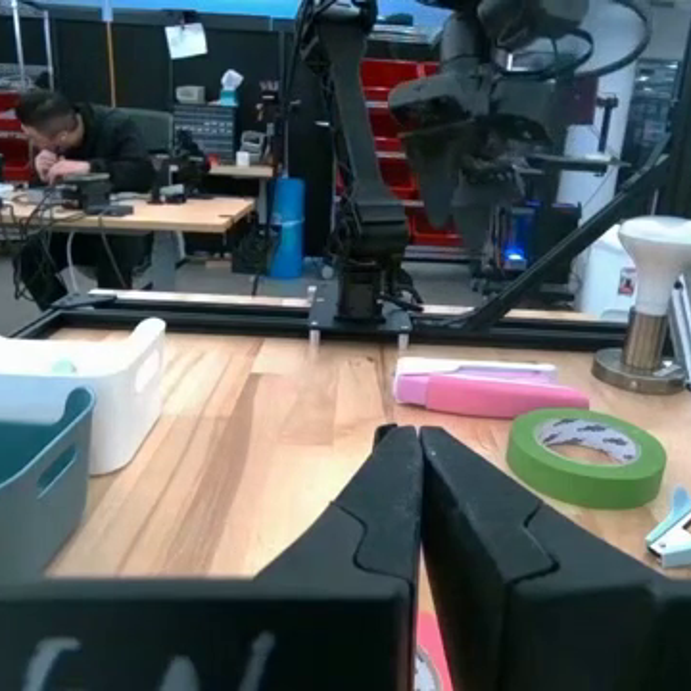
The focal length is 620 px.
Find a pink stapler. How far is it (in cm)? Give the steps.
Location: (467, 386)
Endpoints: (394, 384), (584, 394)
Apparent span = √((584 - 394)² + (394 - 384)²) = 190 px
Actual span ≈ 17.6 cm
Depth = focal length × actual span / apparent span = 620 × 17.6 / 190 = 57.4 cm
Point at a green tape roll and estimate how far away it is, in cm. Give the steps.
Location: (592, 486)
Endpoints: (510, 441), (661, 475)
Apparent span = √((661 - 510)² + (475 - 441)²) = 155 px
Actual span ≈ 11.0 cm
Depth = focal length × actual span / apparent span = 620 × 11.0 / 155 = 44.0 cm
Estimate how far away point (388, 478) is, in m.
0.083
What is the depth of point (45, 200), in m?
2.023
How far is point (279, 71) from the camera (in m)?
4.494
